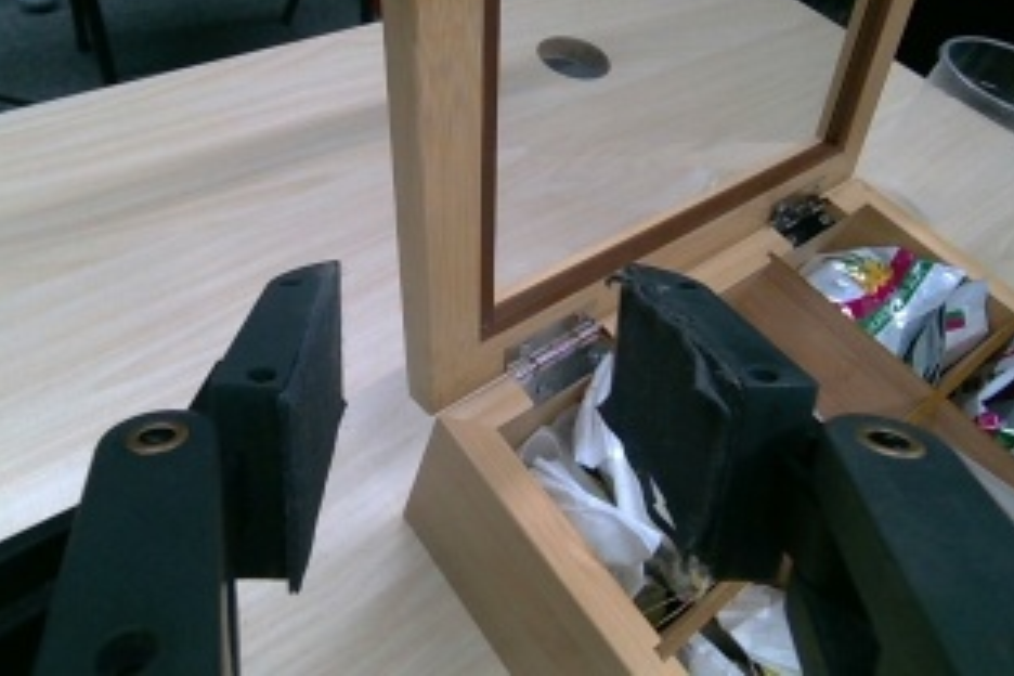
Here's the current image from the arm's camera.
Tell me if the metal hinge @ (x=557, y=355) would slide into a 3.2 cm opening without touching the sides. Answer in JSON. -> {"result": true}
